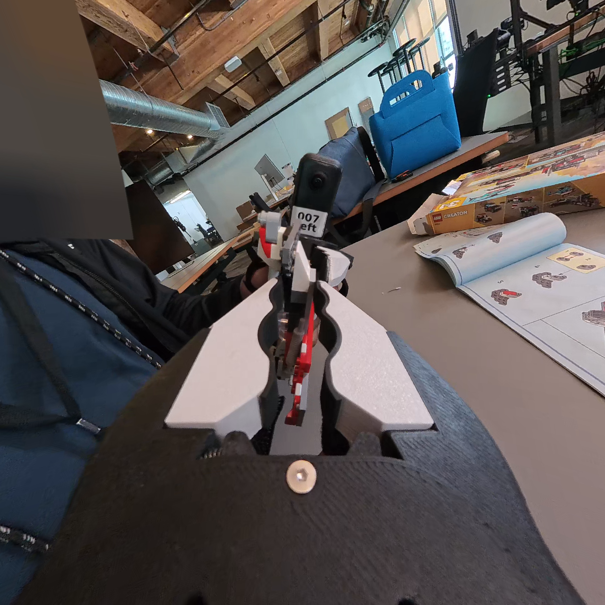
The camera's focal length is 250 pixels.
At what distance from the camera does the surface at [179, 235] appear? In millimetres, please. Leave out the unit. 2228
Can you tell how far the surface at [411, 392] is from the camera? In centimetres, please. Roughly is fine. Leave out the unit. 7
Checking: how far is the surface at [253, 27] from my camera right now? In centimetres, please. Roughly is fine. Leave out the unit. 357
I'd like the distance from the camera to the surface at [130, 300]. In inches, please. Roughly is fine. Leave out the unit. 11
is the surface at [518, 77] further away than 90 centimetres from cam yep
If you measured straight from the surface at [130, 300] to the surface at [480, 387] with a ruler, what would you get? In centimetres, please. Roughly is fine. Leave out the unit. 35
